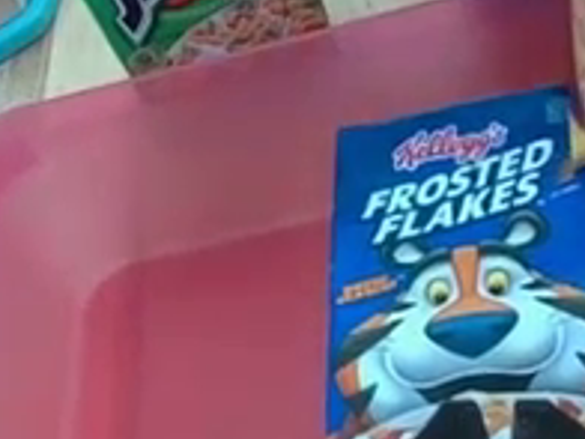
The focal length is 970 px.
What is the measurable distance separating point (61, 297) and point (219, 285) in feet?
0.164

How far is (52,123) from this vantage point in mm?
296

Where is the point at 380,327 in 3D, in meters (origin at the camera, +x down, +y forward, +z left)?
(0.026, 0.233, -0.022)

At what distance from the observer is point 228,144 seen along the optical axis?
0.302 m

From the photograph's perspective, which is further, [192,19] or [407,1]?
[407,1]

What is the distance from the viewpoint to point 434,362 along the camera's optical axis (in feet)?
0.723

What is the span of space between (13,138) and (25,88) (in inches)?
5.10

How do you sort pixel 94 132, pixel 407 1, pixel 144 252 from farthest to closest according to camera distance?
pixel 407 1
pixel 144 252
pixel 94 132

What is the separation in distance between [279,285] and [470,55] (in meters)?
0.092

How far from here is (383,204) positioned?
260 millimetres

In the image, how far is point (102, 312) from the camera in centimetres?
32.0

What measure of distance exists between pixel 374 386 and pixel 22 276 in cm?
12.7

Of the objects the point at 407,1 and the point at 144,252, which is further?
the point at 407,1

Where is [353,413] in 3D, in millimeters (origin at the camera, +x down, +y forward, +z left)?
(45, 220, -14)

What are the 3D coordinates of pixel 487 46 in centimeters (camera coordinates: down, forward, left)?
(-4.9, 27.4, -5.6)

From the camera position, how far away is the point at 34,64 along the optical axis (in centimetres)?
42.7

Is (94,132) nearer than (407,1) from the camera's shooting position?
Yes

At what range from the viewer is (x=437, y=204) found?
25.3 cm

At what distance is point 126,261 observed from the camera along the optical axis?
328 millimetres

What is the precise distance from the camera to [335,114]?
292 millimetres

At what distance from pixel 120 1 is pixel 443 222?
0.138 m

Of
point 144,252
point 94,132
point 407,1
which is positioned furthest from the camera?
point 407,1

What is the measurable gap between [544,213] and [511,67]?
0.184ft
